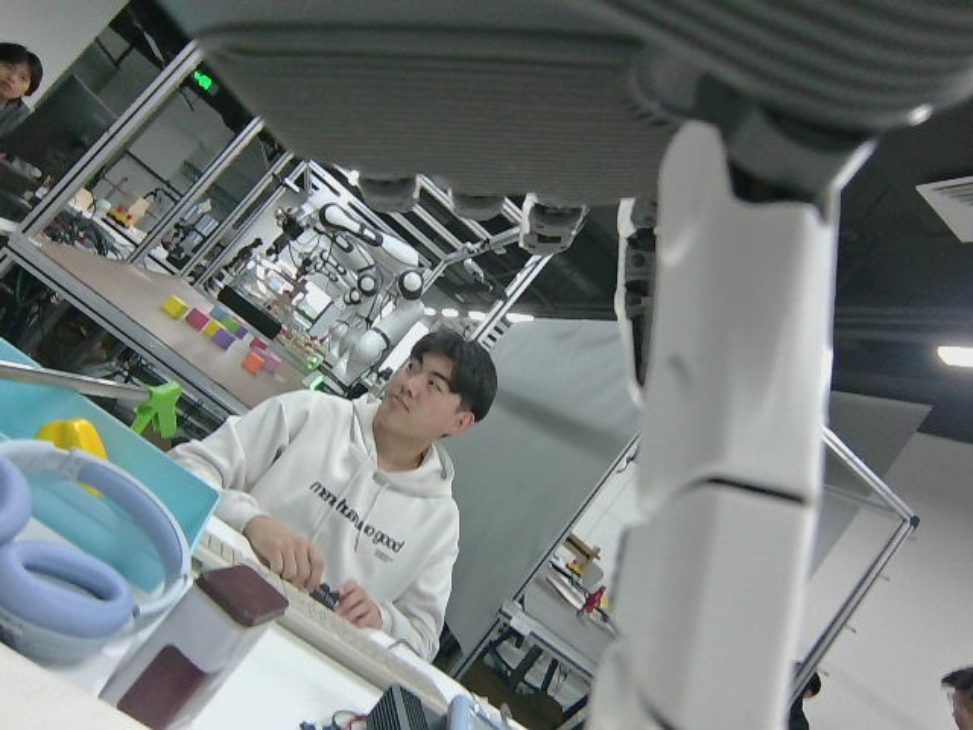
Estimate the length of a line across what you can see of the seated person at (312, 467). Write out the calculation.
True size ≈ 52.3 cm
Edge pixels: (195, 441), (453, 499)
Apparent size = √((453 - 195)² + (499 - 441)²) = 264 px
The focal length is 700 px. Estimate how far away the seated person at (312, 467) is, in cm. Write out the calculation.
Distance = focal length × true size / apparent size = 700 × 52.3 / 264 = 138.7 cm
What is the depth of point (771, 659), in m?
0.07
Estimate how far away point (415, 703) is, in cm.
83.2
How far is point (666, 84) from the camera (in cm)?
8.1
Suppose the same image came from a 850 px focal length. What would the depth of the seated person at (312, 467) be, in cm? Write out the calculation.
Distance = focal length × true size / apparent size = 850 × 52.3 / 264 = 168.4 cm
